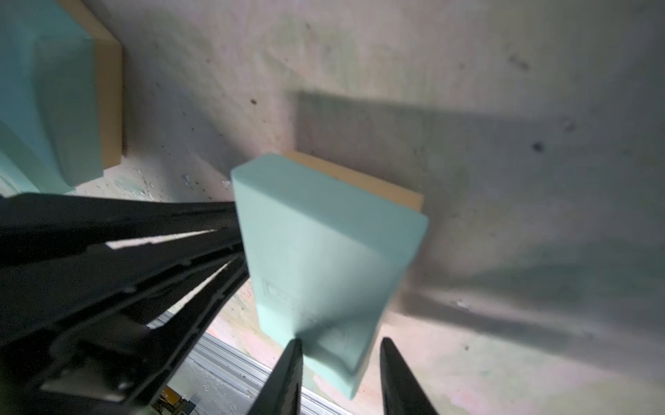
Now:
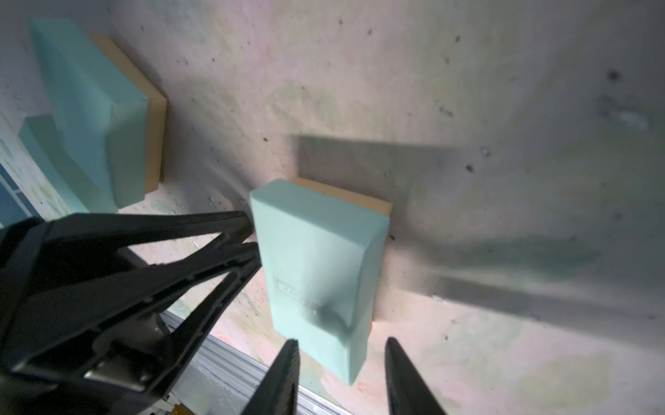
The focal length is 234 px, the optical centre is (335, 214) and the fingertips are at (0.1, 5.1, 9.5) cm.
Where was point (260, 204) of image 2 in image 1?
[246, 189]
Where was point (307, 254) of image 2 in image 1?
[310, 258]
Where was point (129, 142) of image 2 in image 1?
[72, 98]
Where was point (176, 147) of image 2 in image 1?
[138, 109]
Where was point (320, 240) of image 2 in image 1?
[333, 246]
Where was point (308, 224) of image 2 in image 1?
[317, 224]
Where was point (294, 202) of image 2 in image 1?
[294, 189]
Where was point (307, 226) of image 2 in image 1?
[314, 226]
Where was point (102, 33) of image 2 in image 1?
out of view
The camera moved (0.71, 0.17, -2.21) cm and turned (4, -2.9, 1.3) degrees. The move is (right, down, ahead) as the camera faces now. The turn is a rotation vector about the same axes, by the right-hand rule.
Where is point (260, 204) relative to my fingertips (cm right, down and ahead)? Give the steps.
Same point in image 1: (246, 189)
Lens distortion: small
Corrected for the turn = (246, 189) rotated by (-4, 2.9, -1.3) degrees = (259, 208)
Disparity in y = 208 - 204 = 4 px, too small to triangulate
Depth ~ 9.2 cm
Right of the camera = (x - centre x) * depth / focal length = (260 - 335) * 9.2 / 234 = -2.9 cm
Down from the camera = (y - centre y) * depth / focal length = (204 - 214) * 9.2 / 234 = -0.4 cm
Offset = (right, down, depth) - fingertips = (-2.9, -0.4, 9.2) - (0.1, 5.1, 9.5) = (-3.0, -5.5, -0.3) cm
Would closing now pinch that exact spot? no
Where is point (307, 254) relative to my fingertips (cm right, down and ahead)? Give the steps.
Same point in image 1: (310, 258)
Lens distortion: small
Corrected for the turn = (310, 258) rotated by (-4, 2.9, -1.3) degrees = (323, 275)
Disparity in y = 275 - 254 = 21 px
Pixels from centre = 275 - 214 = 61 px
Depth = (focal length * move down - pixels from centre * move ahead) / disparity = (234 * 0.17 - 61 * (-2.21)) / 21 = (39.78 - (-134.81)) / 21 = 174.59 / 21 = 8.3 cm
Right of the camera = (x - centre x) * depth / focal length = (307 - 335) * 8.3 / 234 = -1.0 cm
Down from the camera = (y - centre y) * depth / focal length = (254 - 214) * 8.3 / 234 = 1.4 cm
Offset = (right, down, depth) - fingertips = (-1.0, 1.4, 8.3) - (0.1, 5.1, 9.5) = (-1.1, -3.7, -1.2) cm
Would closing now pinch that exact spot? no
